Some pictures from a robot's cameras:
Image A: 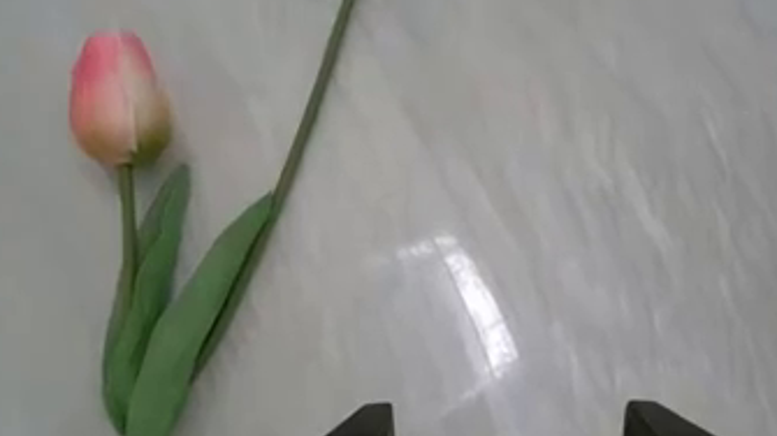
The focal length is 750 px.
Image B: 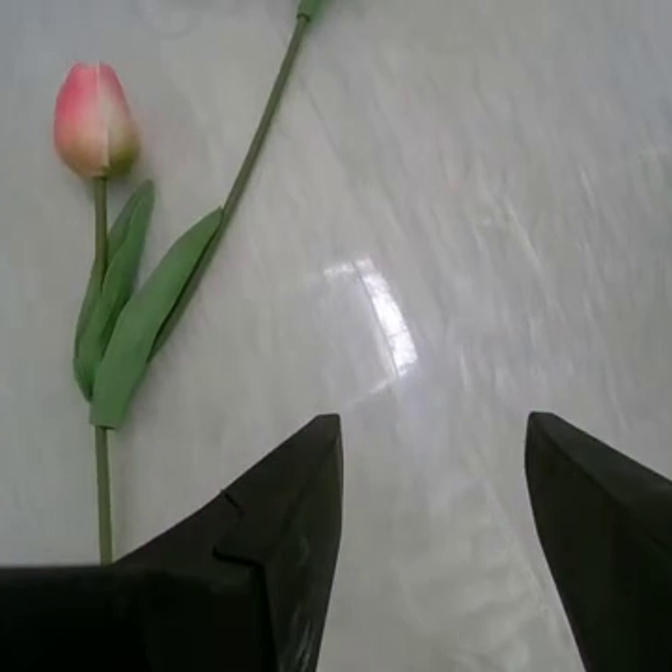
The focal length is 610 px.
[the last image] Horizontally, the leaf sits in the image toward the left.
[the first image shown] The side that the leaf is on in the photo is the left.
